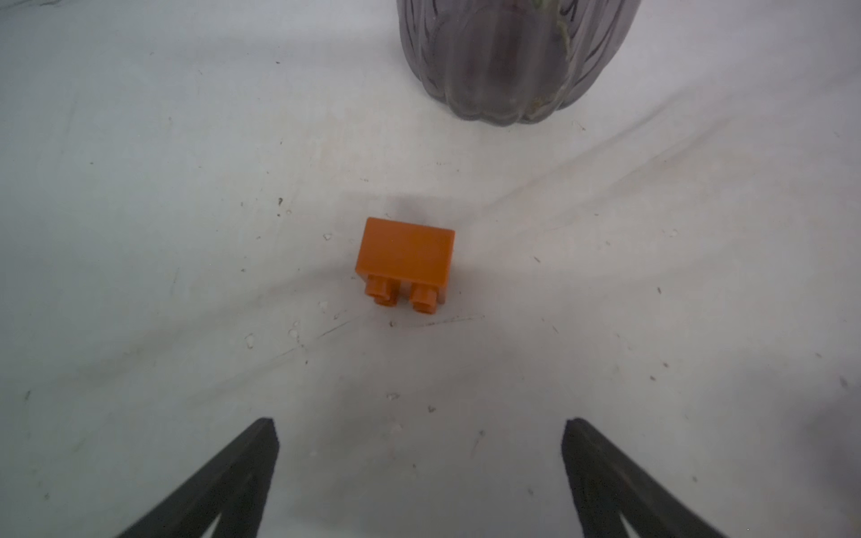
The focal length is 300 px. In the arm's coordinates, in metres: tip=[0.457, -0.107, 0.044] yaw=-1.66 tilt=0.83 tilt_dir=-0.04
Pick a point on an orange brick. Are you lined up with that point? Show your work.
Orange brick: pixel (403, 261)
Where the gripper would land if lowered vertically: (427, 427)
Offset right in the picture ~ -0.007 m
Offset up in the picture ~ 0.052 m
Picture right, in the arm's axes = (cos(yaw), sin(yaw)) = (cos(-1.66), sin(-1.66)) = (-0.089, -0.996)
Picture up, in the arm's axes = (-sin(yaw), cos(yaw)) = (0.996, -0.089)
Move = offset right * picture right + offset up * picture up = -0.007 * (-0.089, -0.996) + 0.052 * (0.996, -0.089) = (0.052, 0.002) m
Target = tip + move = (0.457, -0.107) + (0.052, 0.002) = (0.509, -0.105) m
Distance to move = sqrt(0.052**2 + 0.002**2) = 0.052 m
Lined up (within 0.02 m)? 0.052 >= 0.02, so no
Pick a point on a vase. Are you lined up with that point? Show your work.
Vase: pixel (508, 60)
Where the gripper would land if lowered vertically: (427, 427)
Offset right in the picture ~ 0.035 m
Offset up in the picture ~ 0.128 m
Picture right, in the arm's axes = (cos(yaw), sin(yaw)) = (cos(-1.66), sin(-1.66)) = (-0.089, -0.996)
Picture up, in the arm's axes = (-sin(yaw), cos(yaw)) = (0.996, -0.089)
Move = offset right * picture right + offset up * picture up = 0.035 * (-0.089, -0.996) + 0.128 * (0.996, -0.089) = (0.124, -0.046) m
Target = tip + move = (0.457, -0.107) + (0.124, -0.046) = (0.581, -0.153) m
Distance to move = sqrt(0.124**2 + (-0.046)**2) = 0.132 m
Lined up (within 0.02 m)? 0.132 >= 0.02, so no
